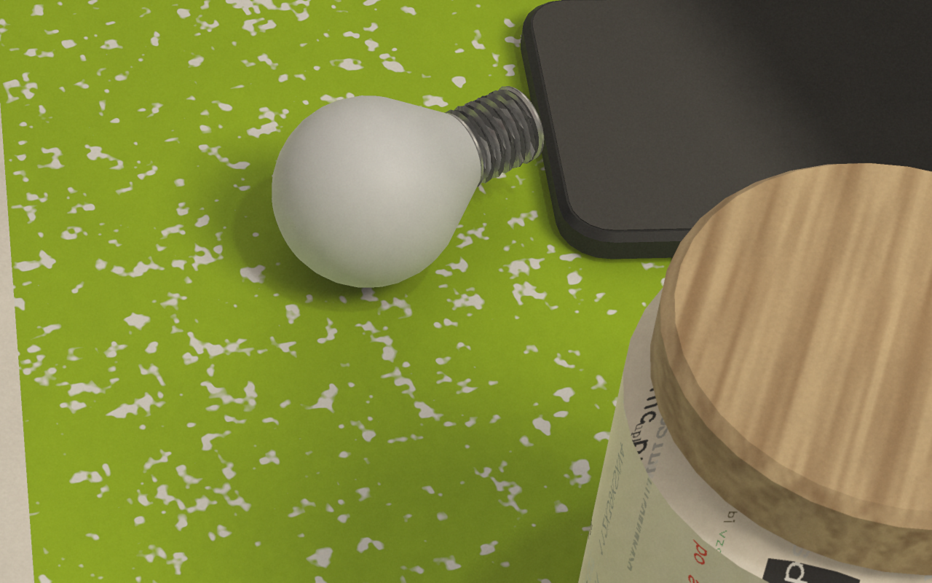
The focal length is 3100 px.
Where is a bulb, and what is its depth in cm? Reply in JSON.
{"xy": [392, 180], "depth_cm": 61.0}
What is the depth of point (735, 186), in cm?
65.6
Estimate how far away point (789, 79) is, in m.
0.68
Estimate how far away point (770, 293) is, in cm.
49.3
